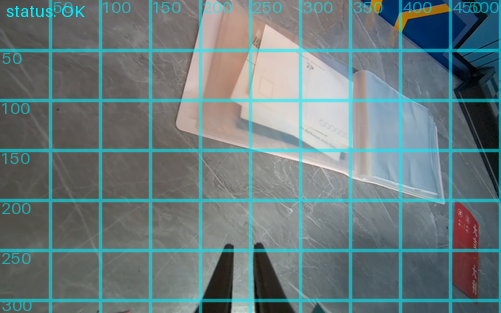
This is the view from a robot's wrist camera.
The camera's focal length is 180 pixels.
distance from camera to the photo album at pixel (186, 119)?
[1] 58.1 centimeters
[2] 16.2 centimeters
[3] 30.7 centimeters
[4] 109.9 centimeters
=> 2
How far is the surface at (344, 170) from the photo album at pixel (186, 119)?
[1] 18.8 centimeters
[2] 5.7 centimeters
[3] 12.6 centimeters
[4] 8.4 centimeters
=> 1
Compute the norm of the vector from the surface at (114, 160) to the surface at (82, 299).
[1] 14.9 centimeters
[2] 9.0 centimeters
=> 2
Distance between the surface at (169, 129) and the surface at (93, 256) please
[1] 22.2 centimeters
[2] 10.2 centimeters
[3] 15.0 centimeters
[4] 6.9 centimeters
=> 2
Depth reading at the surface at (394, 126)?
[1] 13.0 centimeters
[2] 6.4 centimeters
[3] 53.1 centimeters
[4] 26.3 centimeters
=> 4
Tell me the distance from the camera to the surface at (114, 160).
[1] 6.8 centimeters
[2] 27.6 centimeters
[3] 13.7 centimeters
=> 3
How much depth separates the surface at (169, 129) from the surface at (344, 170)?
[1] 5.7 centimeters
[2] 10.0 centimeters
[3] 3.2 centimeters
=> 1
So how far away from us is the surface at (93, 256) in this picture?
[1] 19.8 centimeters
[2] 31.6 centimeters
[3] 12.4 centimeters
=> 3
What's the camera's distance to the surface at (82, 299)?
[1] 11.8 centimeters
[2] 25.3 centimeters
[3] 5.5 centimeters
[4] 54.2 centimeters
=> 1
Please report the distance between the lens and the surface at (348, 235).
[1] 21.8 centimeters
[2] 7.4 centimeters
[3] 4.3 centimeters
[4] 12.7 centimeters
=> 1
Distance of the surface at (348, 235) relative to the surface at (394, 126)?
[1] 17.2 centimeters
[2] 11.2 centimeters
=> 1
